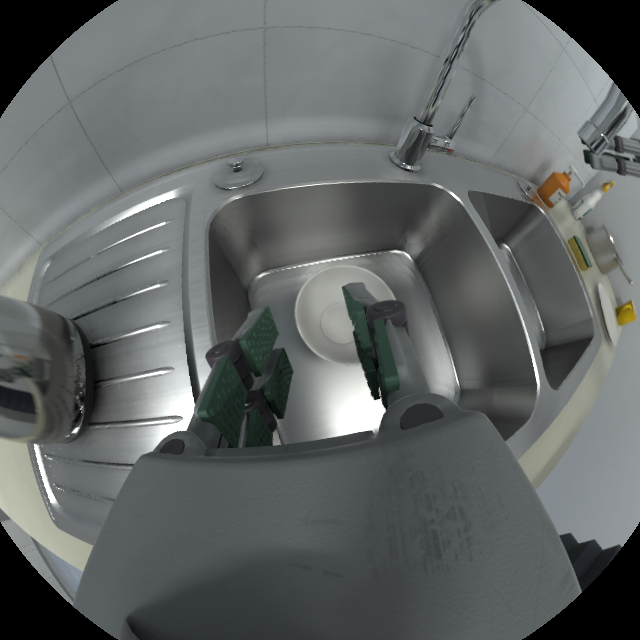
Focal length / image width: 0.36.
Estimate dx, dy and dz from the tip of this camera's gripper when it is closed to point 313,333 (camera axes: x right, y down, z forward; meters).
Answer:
(-0.007, 0.006, 0.215)

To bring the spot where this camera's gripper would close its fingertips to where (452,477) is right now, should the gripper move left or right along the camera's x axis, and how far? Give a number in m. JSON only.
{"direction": "right", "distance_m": 0.021}

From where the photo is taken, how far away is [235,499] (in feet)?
0.088

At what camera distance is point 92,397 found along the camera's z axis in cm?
14.5

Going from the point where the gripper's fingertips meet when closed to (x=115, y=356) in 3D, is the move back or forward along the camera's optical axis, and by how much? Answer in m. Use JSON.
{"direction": "forward", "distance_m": 0.039}

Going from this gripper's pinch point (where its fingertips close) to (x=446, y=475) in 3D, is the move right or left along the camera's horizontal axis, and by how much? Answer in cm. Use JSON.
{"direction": "right", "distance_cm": 2.0}

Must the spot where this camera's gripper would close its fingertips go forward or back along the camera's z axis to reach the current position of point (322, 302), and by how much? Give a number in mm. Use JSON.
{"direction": "forward", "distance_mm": 237}

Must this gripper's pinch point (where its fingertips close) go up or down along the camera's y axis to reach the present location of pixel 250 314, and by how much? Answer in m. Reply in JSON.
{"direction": "up", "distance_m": 0.018}

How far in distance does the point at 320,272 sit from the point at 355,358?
13.4 centimetres

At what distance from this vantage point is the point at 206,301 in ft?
0.620

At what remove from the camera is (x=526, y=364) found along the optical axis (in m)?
0.220

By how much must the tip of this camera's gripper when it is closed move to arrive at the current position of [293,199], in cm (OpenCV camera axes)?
(-3.1, -16.8, 13.4)

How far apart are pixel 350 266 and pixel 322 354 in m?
0.136

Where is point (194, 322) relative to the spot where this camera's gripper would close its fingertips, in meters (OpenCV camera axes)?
(-0.109, -0.012, 0.054)

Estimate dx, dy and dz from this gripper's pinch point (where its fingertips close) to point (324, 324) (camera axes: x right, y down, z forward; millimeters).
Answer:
(10, -7, 237)

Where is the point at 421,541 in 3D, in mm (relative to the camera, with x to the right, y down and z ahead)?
(12, 26, 16)

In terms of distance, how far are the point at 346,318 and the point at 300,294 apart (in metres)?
0.098

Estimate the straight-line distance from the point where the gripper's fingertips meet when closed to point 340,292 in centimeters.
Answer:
25.1

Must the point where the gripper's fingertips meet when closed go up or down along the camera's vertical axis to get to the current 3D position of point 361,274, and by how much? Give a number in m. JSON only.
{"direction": "up", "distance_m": 0.085}

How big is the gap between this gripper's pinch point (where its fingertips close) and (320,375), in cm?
23.2
